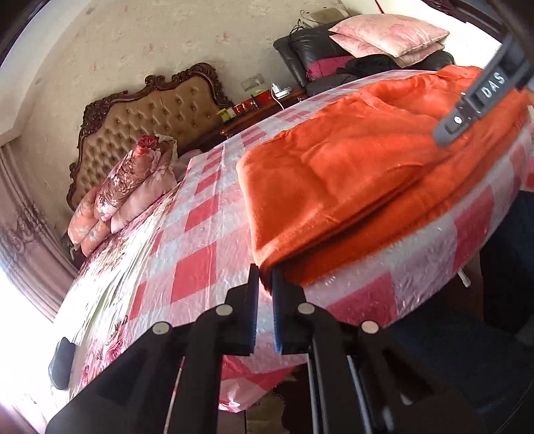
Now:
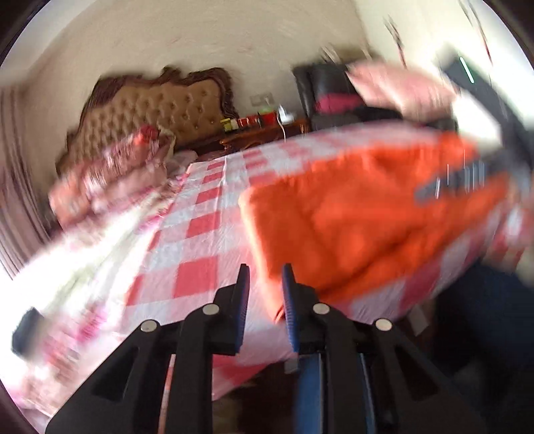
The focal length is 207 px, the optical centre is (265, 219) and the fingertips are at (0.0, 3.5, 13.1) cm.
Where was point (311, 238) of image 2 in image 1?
[310, 187]
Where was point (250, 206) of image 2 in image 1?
[243, 170]
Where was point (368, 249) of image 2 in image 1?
[380, 183]
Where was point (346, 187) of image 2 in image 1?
[347, 127]
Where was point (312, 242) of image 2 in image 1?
[311, 191]
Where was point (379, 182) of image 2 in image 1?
[384, 115]
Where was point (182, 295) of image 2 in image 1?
[179, 297]
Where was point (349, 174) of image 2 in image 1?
[349, 114]
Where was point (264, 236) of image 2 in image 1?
[256, 197]
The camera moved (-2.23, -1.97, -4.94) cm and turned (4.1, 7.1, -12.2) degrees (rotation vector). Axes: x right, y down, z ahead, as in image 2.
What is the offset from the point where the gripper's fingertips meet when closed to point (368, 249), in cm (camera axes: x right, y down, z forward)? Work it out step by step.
In image 1: (380, 183)
Lens distortion: too large to triangulate
Depth ≈ 17.0 cm
Right of the camera ≈ 9.4 cm
Down from the camera ≈ 2.7 cm
From the fingertips = (right, down, depth) - fingertips = (9.4, 2.7, 17.0) - (0.0, 3.5, 13.1) = (9.4, -0.8, 3.9) cm
Would the fingertips close on that exact spot? no
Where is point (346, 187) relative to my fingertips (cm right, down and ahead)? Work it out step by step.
In image 1: (347, 127)
Lens distortion: too large to triangulate
Depth ≈ 27.0 cm
Right of the camera ≈ 11.3 cm
Down from the camera ≈ -4.5 cm
From the fingertips = (right, down, depth) - fingertips = (11.3, -4.5, 27.0) - (0.0, 3.5, 13.1) = (11.3, -8.0, 13.9) cm
Would the fingertips close on that exact spot? no
